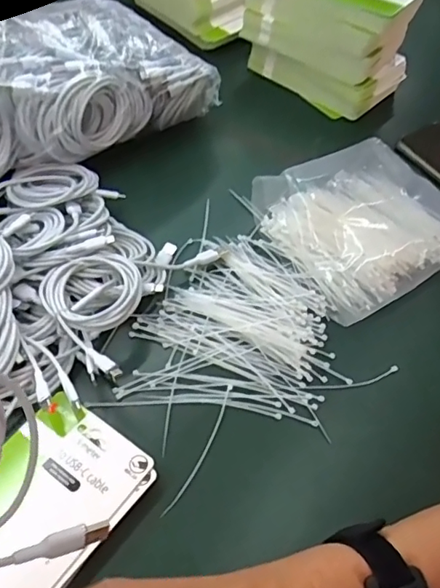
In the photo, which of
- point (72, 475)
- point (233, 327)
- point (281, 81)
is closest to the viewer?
point (72, 475)

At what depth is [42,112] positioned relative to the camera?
49.7 centimetres

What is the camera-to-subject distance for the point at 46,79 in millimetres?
485

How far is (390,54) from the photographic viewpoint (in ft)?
2.039

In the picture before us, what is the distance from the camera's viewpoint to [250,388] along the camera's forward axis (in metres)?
0.440

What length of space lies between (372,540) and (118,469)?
18.4 centimetres

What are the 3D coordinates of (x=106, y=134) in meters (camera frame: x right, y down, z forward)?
(-0.115, -0.162, 0.549)

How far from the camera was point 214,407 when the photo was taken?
433 mm

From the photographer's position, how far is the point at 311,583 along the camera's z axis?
0.264 m

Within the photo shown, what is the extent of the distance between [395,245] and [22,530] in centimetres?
39.5

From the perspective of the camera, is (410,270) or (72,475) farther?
(410,270)

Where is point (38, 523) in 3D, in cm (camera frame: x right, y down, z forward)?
(-12.3, 15.5, 35.4)

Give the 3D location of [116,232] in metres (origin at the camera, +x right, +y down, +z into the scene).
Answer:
(-0.102, -0.060, 0.528)

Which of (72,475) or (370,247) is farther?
(370,247)

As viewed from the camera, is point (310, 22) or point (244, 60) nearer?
point (310, 22)

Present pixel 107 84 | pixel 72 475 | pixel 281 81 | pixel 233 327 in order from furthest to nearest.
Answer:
pixel 281 81 > pixel 107 84 > pixel 233 327 > pixel 72 475

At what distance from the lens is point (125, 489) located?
0.377 metres

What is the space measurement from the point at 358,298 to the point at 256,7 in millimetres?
376

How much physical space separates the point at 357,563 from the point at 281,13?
0.569m

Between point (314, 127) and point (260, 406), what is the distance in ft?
1.238

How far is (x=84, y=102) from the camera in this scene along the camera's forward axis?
0.507m

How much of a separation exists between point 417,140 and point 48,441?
0.502 meters

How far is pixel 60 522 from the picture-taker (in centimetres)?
35.7
